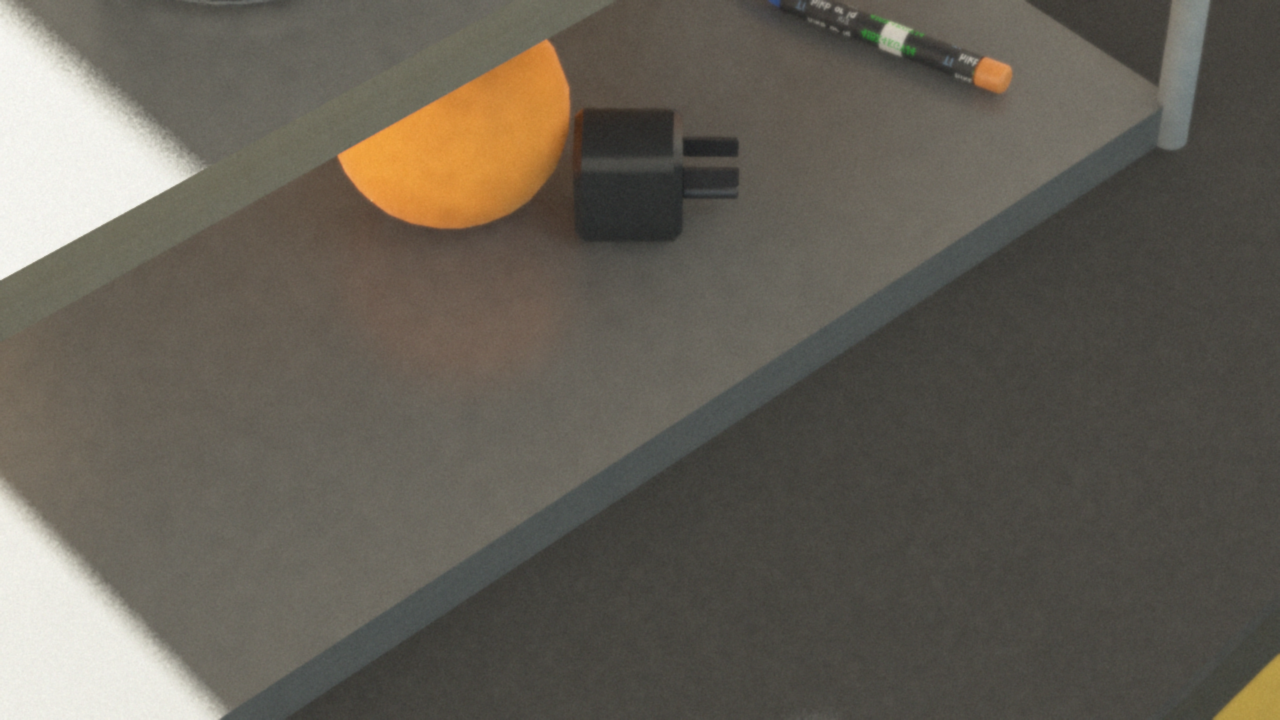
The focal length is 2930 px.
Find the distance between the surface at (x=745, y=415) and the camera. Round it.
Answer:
Around 81 cm.
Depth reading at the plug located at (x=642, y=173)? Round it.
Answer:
It's roughly 81 cm from the lens.
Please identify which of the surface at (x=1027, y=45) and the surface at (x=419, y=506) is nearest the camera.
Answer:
It's the surface at (x=419, y=506).
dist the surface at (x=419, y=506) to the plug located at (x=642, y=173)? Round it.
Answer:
Roughly 12 cm.
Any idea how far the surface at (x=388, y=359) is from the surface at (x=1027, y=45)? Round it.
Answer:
Straight line: 23 cm.
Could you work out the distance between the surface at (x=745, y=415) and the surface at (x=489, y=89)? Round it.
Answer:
Roughly 11 cm in a straight line.
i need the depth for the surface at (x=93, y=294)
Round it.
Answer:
It's roughly 82 cm from the lens.
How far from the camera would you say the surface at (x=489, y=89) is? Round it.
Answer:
80 cm from the camera.
